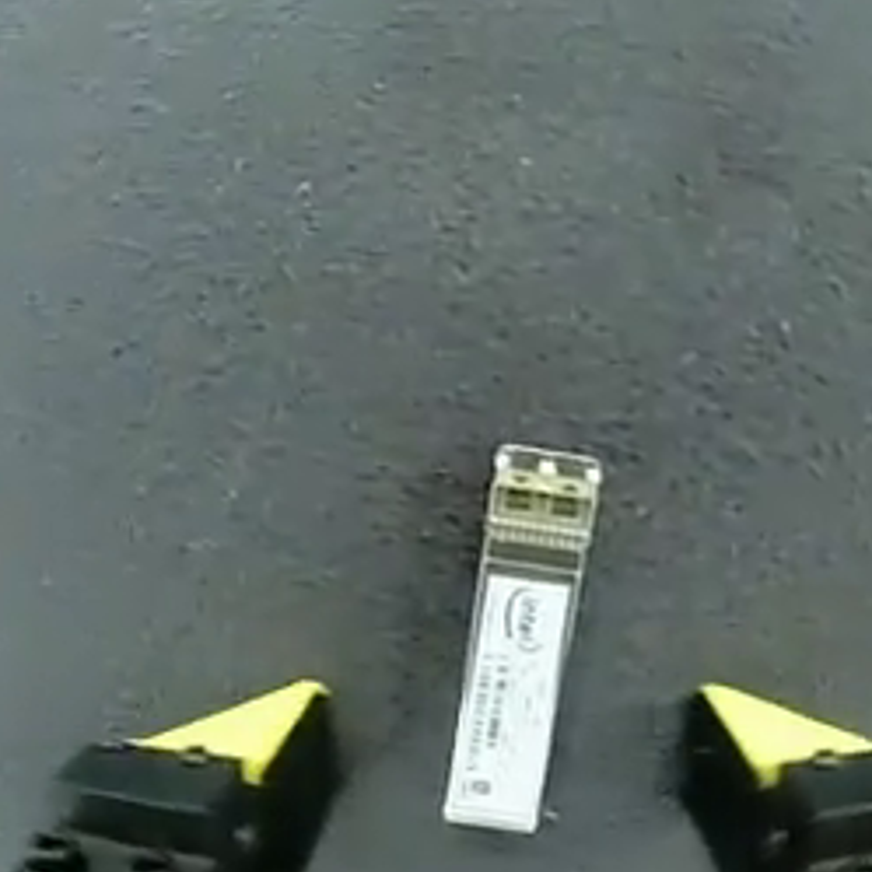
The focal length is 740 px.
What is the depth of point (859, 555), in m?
0.100
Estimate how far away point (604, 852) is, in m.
0.099
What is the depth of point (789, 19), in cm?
10.6
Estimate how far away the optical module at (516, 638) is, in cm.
9.8
